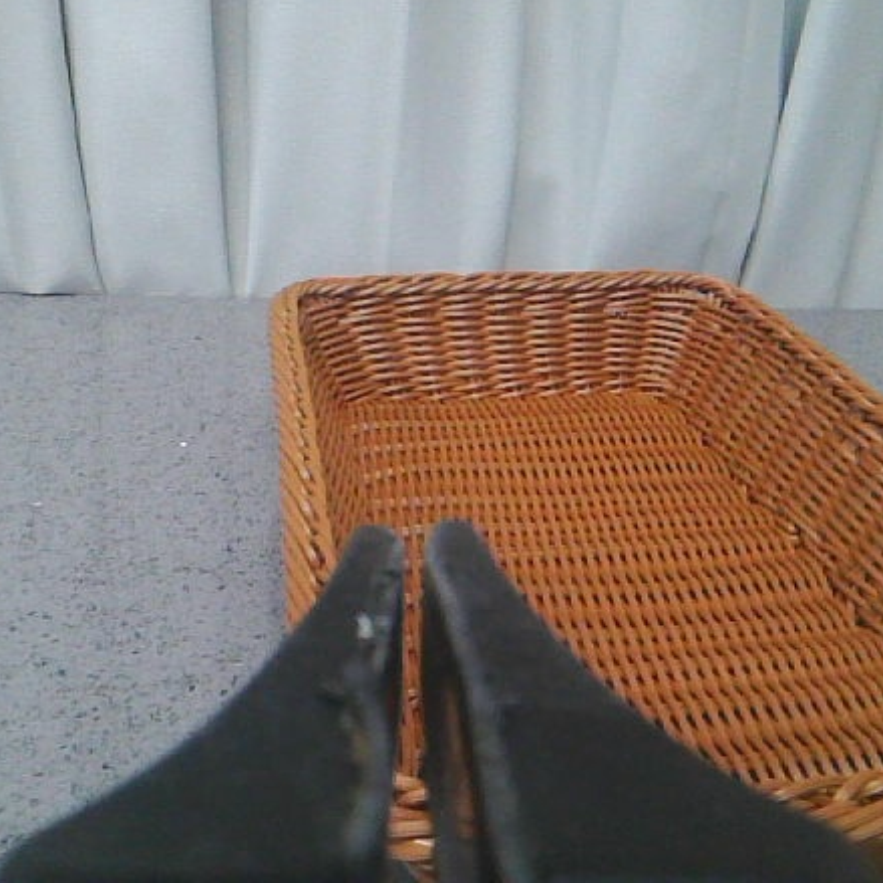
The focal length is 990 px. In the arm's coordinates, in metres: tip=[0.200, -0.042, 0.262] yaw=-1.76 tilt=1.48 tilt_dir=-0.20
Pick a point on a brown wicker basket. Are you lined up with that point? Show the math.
Brown wicker basket: at (785, 570)
Where the gripper would land if it went straight down: below the image
Offset right in the image ≈ 0.162 m
Offset up in the image ≈ 0.218 m
Image right, in the arm's axes = (cos(yaw), sin(yaw)) = (cos(-1.76), sin(-1.76)) = (-0.188, -0.982)
Image up, in the arm's axes = (-sin(yaw), cos(yaw)) = (0.982, -0.188)
Move = offset right × image right + offset up × image up = 0.162 × (-0.188, -0.982) + 0.218 × (0.982, -0.188) = (0.184, -0.200) m
Target = tip + move = (0.200, -0.042) + (0.184, -0.200) = (0.384, -0.242) m
Distance to move = √(0.184² + (-0.200)²) = 0.272 m
Lined up (within 0.02 m)? 0.272 ≥ 0.02, so no
